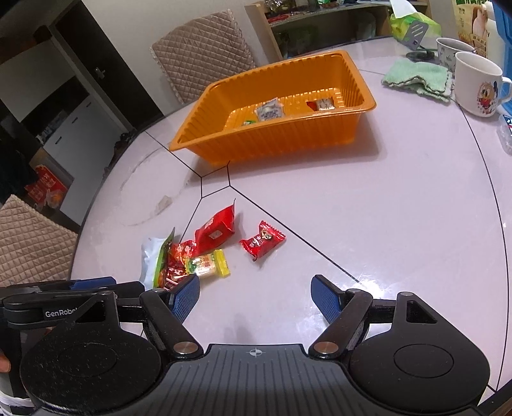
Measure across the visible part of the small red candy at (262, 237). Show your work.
Actual span ≈ 3.8 cm
Endpoints: (246, 250), (275, 228)
Span in pixels = √((275 − 246)² + (250 − 228)²) = 36 px
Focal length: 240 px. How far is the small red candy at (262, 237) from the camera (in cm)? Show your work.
Distance = focal length × actual span ÷ span in pixels = 240 × 3.8 ÷ 36 = 25.3 cm
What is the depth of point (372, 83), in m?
0.347
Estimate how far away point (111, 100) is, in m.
2.475
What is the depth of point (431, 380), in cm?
3.5
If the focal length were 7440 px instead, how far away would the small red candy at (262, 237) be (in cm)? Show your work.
Distance = focal length × actual span ÷ span in pixels = 7440 × 3.8 ÷ 36 = 785.3 cm
